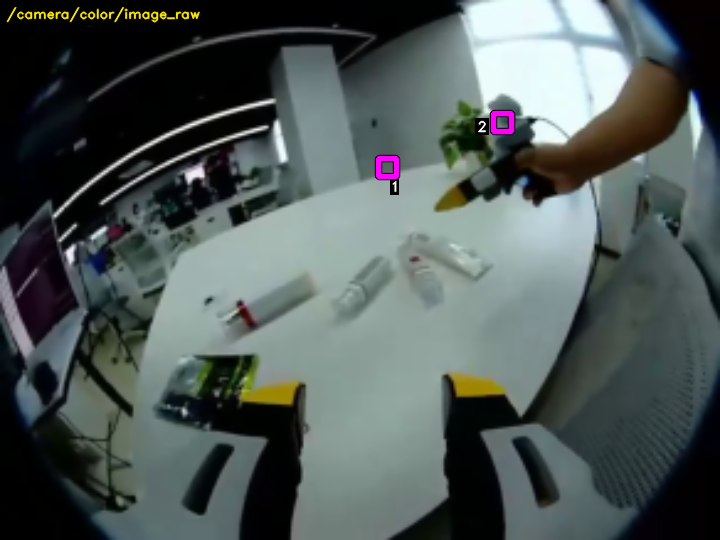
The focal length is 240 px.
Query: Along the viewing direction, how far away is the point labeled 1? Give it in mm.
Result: 3310
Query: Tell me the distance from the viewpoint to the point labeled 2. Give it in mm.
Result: 225
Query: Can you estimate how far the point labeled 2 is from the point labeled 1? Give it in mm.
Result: 3369
